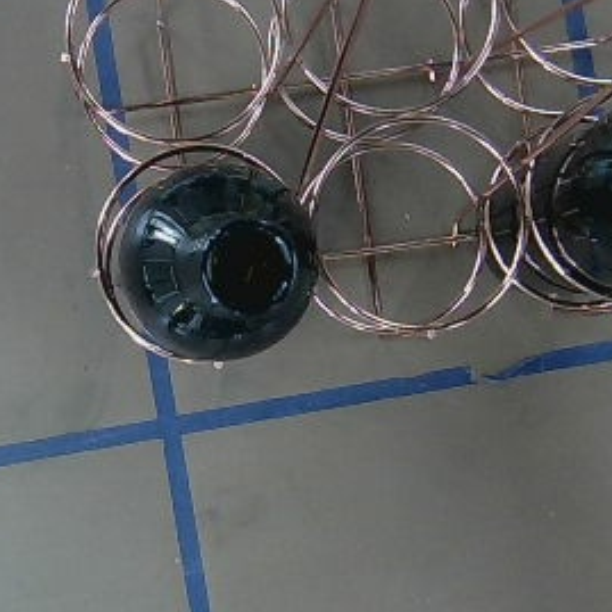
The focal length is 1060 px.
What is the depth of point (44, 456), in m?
0.534
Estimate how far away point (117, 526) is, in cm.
53.3
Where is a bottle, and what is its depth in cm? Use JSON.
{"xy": [214, 242], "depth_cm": 27.7}
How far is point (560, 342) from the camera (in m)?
0.531
